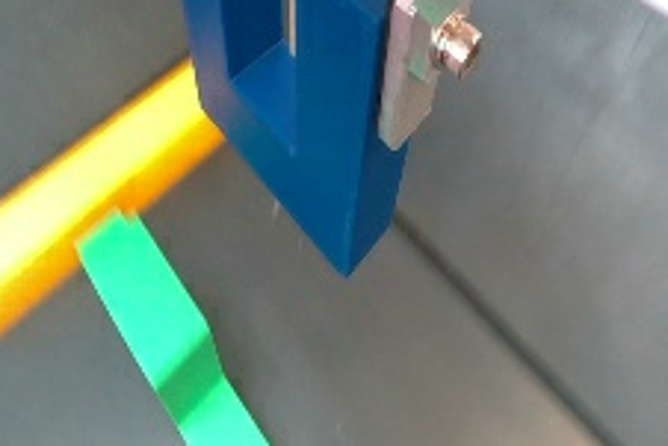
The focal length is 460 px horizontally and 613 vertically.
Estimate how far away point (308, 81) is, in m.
0.158
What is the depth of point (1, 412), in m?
0.282
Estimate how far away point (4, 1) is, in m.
0.332
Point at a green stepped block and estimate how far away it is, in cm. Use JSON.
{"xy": [169, 341], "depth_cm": 20.7}
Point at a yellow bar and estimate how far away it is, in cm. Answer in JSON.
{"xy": [13, 255], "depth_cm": 28.8}
